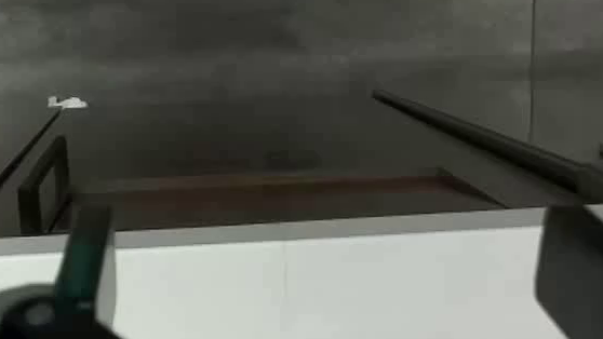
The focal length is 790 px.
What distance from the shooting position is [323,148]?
91.2cm

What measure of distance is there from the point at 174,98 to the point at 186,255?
954 mm

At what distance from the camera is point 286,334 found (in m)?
0.507

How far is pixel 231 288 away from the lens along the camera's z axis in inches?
19.51

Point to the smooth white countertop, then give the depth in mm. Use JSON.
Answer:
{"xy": [392, 328], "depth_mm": 518}

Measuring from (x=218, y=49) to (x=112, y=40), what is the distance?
0.624ft

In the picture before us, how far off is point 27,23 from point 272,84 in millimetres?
453

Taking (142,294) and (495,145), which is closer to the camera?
(142,294)

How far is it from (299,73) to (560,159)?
0.737 metres

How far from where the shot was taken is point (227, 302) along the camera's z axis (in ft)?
1.629

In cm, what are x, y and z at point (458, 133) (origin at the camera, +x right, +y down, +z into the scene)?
(17.6, -4.2, 94.5)

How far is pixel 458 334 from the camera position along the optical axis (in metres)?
0.526

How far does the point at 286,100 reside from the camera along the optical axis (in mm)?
1398

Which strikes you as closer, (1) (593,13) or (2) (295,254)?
(2) (295,254)

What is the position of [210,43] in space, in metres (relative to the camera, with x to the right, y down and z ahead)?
(-0.163, -0.225, 1.401)

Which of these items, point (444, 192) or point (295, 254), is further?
point (444, 192)

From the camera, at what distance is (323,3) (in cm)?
141.9

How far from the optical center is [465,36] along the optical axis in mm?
1472
